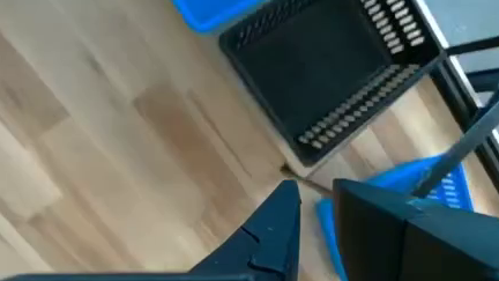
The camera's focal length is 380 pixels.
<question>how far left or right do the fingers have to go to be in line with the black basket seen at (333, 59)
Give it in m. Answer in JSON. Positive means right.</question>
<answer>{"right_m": 0.039}</answer>
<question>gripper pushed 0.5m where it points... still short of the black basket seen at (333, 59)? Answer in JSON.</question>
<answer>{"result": false}</answer>
